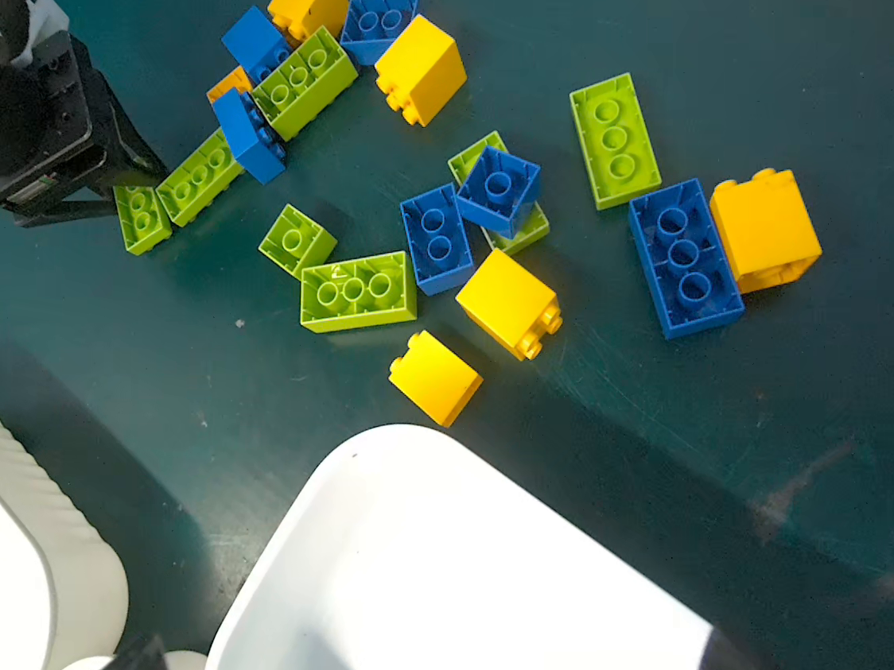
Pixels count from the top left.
Query: Which object is more distant from the gripper's fingertips, the blue studded plastic brick at pixel (697, 298) or the yellow brick at pixel (437, 381)?
A: the blue studded plastic brick B: the yellow brick
Result: A
Query: Choose right or left: which side of the yellow brick at pixel (437, 381) is the green brick at pixel (606, 109) on in the image?
A: right B: left
Result: A
Query: can you tell me if the green brick at pixel (606, 109) is down or up from the blue studded plastic brick at pixel (697, 298) in the picture?
A: up B: down
Result: A
